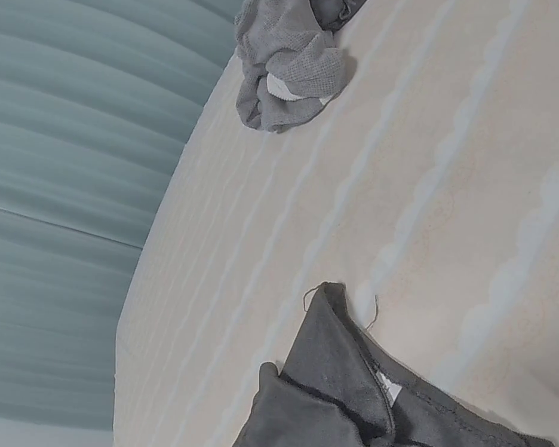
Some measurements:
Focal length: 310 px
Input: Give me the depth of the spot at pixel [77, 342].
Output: 5.4 feet
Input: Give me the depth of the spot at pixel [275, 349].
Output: 0.8 feet
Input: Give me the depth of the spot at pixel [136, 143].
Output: 4.7 feet
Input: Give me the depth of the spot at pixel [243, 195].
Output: 1.5 feet
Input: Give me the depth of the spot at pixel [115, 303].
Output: 5.4 feet
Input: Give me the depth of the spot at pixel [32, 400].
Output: 5.3 feet
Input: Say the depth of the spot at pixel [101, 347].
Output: 5.6 feet
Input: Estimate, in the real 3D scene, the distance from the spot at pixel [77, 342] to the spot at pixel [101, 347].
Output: 0.5 feet
